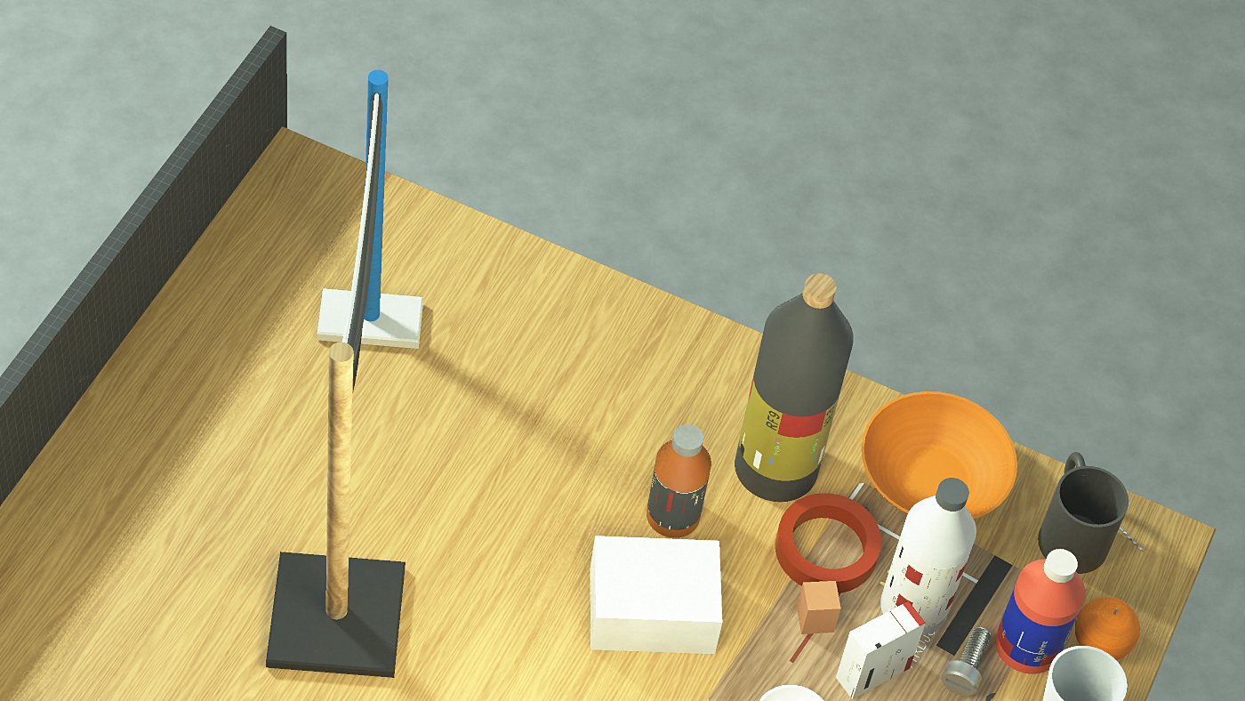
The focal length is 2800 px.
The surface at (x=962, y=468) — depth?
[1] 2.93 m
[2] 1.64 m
1
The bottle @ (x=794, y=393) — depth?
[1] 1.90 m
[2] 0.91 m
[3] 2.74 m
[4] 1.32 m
3
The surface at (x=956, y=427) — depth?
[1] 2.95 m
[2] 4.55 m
1
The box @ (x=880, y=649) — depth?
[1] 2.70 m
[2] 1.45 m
1
